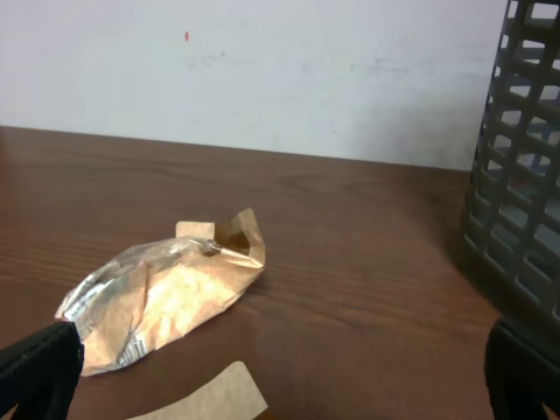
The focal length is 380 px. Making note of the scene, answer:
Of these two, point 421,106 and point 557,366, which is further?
point 421,106

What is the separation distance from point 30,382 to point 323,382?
0.230 meters

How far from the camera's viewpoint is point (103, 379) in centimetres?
25.5

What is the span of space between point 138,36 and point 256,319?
459 millimetres

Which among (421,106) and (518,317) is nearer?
(518,317)

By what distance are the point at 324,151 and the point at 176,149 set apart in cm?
23.8

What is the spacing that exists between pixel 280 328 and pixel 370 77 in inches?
15.65

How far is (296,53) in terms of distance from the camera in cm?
54.2

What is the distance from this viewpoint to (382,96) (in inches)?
22.19

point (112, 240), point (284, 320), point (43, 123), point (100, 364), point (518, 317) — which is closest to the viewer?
point (100, 364)

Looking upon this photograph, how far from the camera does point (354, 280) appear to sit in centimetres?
36.7

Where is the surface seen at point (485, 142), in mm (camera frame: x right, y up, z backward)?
(181, 59, -342)

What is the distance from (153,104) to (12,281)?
1.185 feet

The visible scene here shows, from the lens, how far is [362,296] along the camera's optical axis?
0.347 metres

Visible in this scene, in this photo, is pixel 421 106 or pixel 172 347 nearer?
pixel 172 347

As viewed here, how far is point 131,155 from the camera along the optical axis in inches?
22.41

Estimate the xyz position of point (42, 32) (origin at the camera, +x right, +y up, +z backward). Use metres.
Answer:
(-0.362, 0.271, -0.554)

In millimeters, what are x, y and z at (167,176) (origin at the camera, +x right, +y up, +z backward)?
(-156, 46, -518)

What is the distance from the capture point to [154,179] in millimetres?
512

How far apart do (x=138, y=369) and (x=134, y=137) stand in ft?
1.503

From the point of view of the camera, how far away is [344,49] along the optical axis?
53.5cm

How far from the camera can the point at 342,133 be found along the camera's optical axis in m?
0.598

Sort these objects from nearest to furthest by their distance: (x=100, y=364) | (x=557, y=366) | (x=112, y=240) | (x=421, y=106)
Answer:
(x=557, y=366), (x=100, y=364), (x=112, y=240), (x=421, y=106)
